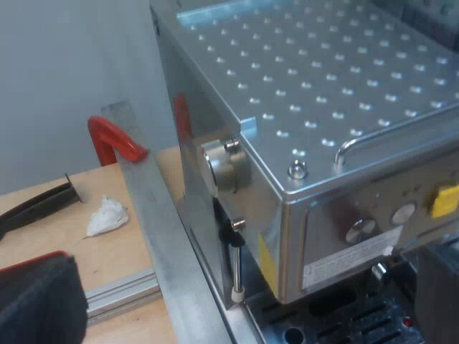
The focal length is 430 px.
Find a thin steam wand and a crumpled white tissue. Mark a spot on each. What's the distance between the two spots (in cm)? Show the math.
Thin steam wand: pixel (234, 265), depth ~ 40.5 cm
Crumpled white tissue: pixel (107, 215), depth ~ 60.0 cm
Difference in the image plane ~ 17.8 cm
Depth difference = 60.0 - 40.5 = 19.5 cm
Distance = sqrt(difference in the image plane**2 + depth difference**2) = sqrt(17.8**2 + 19.5**2) = 26.4 cm
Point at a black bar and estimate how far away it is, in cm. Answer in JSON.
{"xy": [36, 204], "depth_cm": 62.4}
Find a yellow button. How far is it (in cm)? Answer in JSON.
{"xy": [445, 201], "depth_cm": 26.0}
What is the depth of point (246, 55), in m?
0.29
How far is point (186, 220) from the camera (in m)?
0.55
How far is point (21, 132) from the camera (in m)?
0.71
